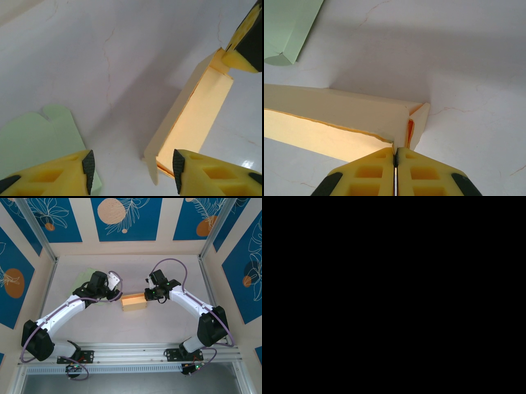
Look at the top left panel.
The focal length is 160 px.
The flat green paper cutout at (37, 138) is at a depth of 11.3 inches.
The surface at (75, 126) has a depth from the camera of 11.6 inches.
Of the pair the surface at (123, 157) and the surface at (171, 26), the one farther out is the surface at (171, 26).
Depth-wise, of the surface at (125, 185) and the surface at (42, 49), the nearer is the surface at (125, 185).
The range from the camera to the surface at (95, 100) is 12.4 inches.
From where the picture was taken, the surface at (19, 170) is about 10.5 inches away.
